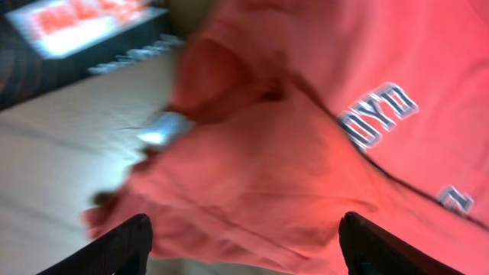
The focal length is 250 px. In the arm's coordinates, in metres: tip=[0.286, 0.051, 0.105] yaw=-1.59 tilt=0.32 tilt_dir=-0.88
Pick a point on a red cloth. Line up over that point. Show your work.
Red cloth: pixel (247, 192)
Spot straight below the gripper: (215, 155)
Offset right in the image ≈ 0.028 m
Offset up in the image ≈ -0.037 m
Image right, in the arm's axes = (cos(yaw), sin(yaw)) = (cos(-1.59), sin(-1.59)) = (-0.019, -1.000)
Image up, in the arm's axes = (-sin(yaw), cos(yaw)) = (1.000, -0.019)
Move = offset right · image right + offset up · image up = 0.028 · (-0.019, -1.000) + (-0.037) · (1.000, -0.019) = (-0.038, -0.027) m
Target = tip + move = (0.286, 0.051) + (-0.038, -0.027) = (0.248, 0.024) m
Length of the move = √((-0.038)² + (-0.027)²) = 0.047 m
Lined up before moving (within 0.02 m)? 0.047 ≥ 0.02, so no
